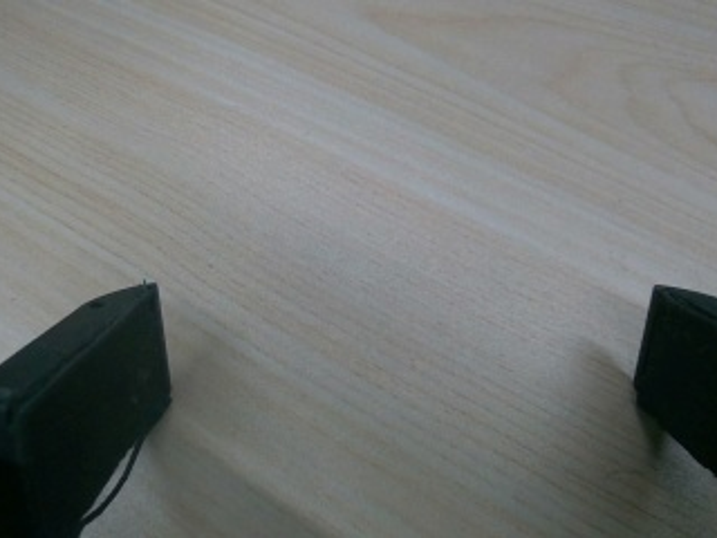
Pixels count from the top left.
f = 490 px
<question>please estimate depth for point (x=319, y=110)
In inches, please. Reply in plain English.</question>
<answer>In this image, the depth of point (x=319, y=110) is roughly 5.1 in.</answer>
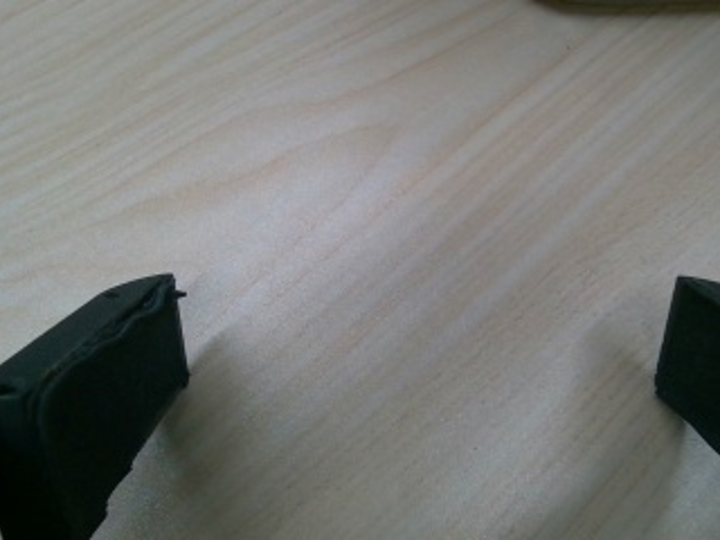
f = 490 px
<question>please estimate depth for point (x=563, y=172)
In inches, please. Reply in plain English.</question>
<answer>In this image, the depth of point (x=563, y=172) is roughly 4.7 in.</answer>
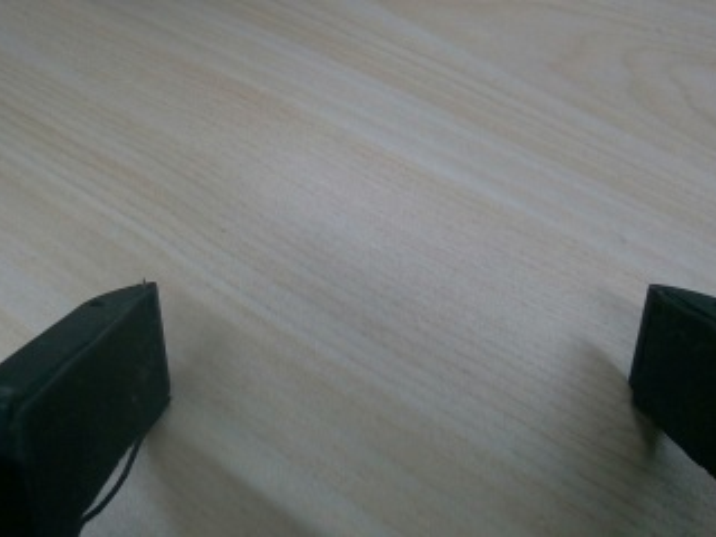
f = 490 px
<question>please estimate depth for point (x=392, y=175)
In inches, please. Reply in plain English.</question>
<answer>In this image, the depth of point (x=392, y=175) is roughly 4.8 in.</answer>
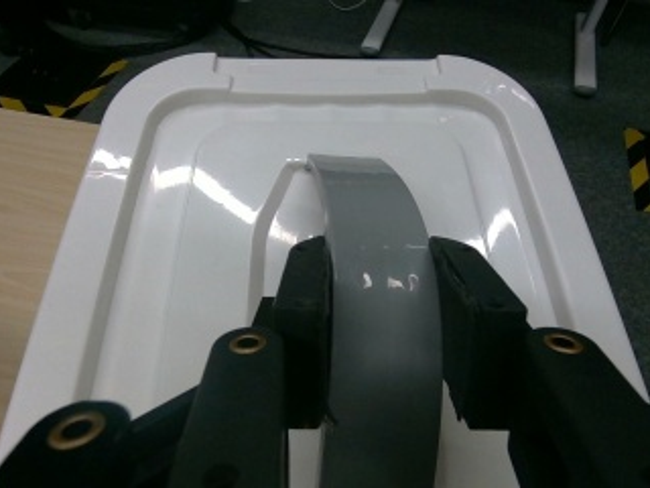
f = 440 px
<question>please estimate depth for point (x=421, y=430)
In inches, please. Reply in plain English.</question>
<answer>In this image, the depth of point (x=421, y=430) is roughly 3.0 in.</answer>
